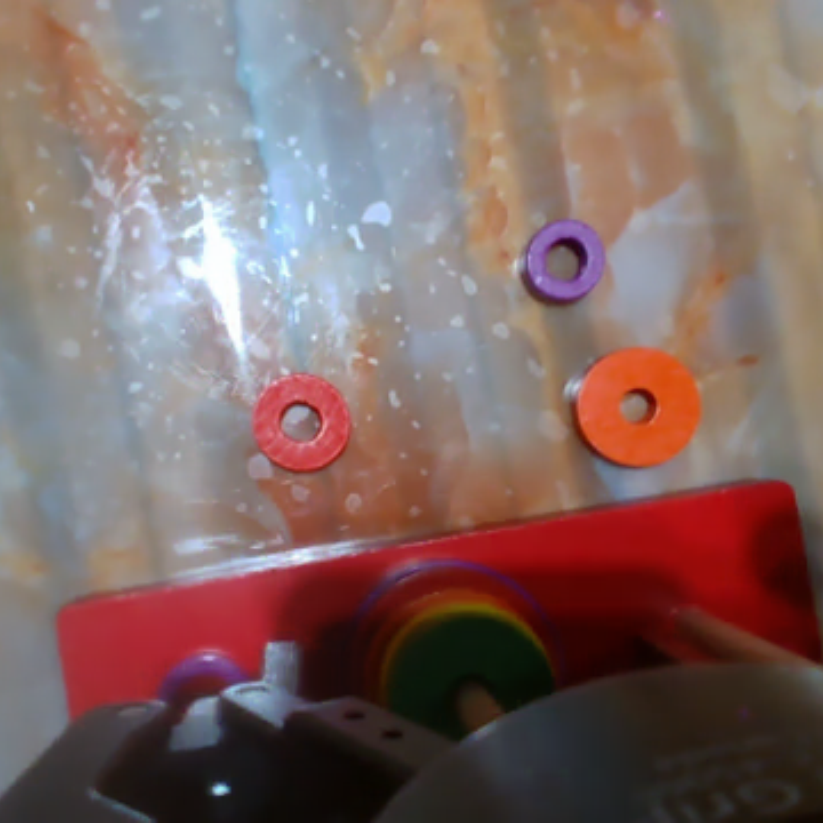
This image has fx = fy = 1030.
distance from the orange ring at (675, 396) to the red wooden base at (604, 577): 0.048 meters
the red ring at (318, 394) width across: 0.023 meters
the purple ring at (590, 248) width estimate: 0.019 meters
